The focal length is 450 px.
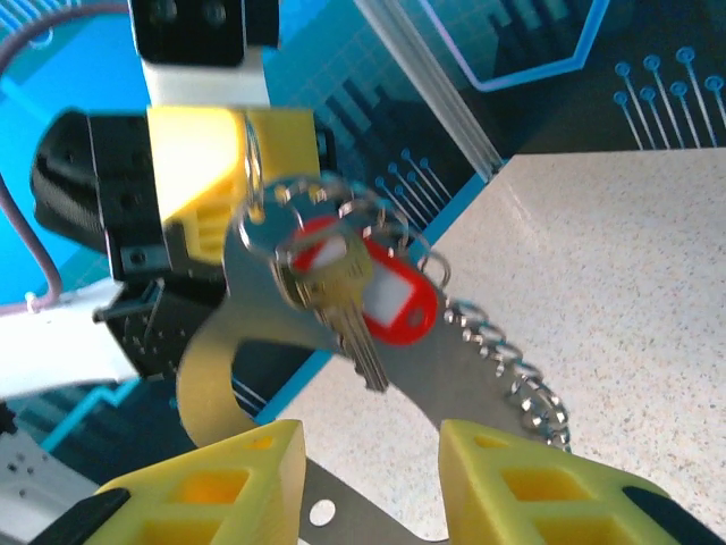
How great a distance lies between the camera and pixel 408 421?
1.815 ft

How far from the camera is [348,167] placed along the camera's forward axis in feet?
2.63

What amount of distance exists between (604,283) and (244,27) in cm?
46.5

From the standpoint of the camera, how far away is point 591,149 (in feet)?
2.22

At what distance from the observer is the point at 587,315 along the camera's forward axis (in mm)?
484

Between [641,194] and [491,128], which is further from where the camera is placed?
[491,128]

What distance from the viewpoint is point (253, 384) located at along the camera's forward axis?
32.28 inches

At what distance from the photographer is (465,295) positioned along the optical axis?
64.8 centimetres

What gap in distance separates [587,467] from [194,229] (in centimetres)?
11.9

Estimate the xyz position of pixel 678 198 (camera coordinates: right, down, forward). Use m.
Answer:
(0.364, -0.091, 0.508)

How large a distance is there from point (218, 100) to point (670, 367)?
0.42 meters

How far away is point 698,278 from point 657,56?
258mm

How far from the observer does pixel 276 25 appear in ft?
0.60

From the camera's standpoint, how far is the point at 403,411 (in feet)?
1.88

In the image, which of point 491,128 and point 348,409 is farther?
point 491,128

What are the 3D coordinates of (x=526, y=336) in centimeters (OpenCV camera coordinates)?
(19.1, 7.0, 52.1)

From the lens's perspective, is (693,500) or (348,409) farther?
(348,409)

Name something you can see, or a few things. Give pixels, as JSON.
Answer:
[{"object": "key", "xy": [340, 298]}, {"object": "keyring", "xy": [267, 221]}]
